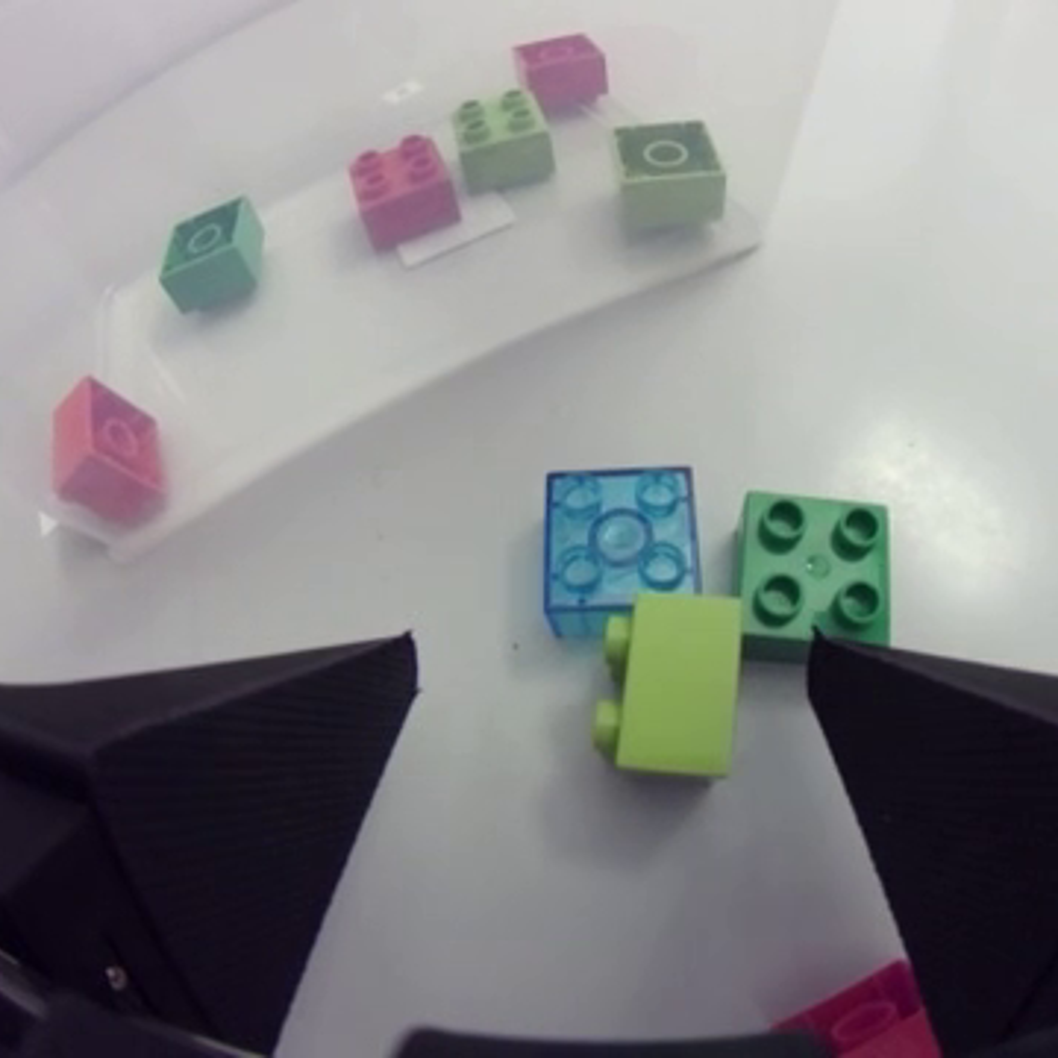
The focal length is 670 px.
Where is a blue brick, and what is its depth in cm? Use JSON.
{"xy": [621, 512], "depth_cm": 13.8}
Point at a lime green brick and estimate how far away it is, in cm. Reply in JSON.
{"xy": [504, 136], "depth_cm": 11.9}
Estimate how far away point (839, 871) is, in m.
0.12
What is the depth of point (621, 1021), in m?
0.10
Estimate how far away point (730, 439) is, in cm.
16.6
